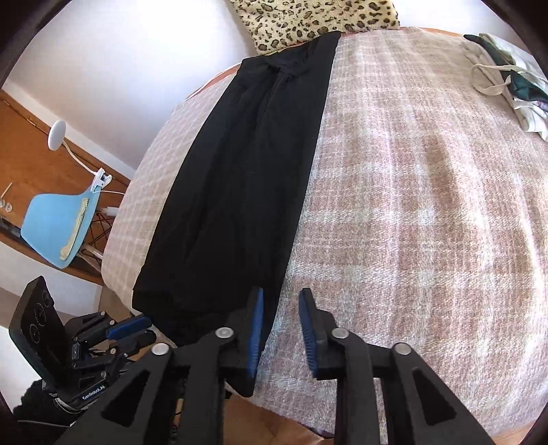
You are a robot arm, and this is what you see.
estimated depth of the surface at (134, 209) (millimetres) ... 366
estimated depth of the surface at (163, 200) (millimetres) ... 292
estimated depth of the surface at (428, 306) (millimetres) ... 97
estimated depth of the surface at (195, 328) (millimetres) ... 166
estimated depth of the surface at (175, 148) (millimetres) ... 361
